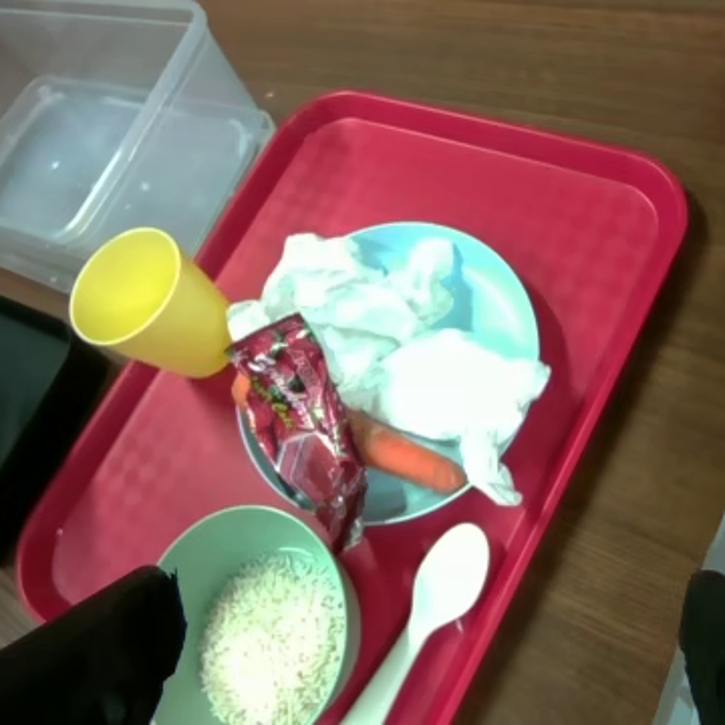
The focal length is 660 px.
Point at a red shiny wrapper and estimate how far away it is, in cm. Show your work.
Pixel: (297, 411)
Opposite edges: (263, 328), (345, 545)
Apparent size = sqrt((345 - 263)^2 + (545 - 328)^2) = 232 px
Physical size ≈ 12.1 cm
Distance from the camera = focal length * physical size / apparent size = 660 * 12.1 / 232 = 34.4 cm
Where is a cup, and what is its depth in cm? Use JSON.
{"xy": [139, 268], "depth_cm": 40.4}
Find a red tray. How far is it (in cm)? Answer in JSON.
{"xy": [574, 204], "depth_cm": 39.8}
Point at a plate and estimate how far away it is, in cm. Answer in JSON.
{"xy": [494, 313], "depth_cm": 37.7}
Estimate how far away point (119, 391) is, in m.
0.441
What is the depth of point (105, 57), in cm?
52.6
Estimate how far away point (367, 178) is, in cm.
45.8
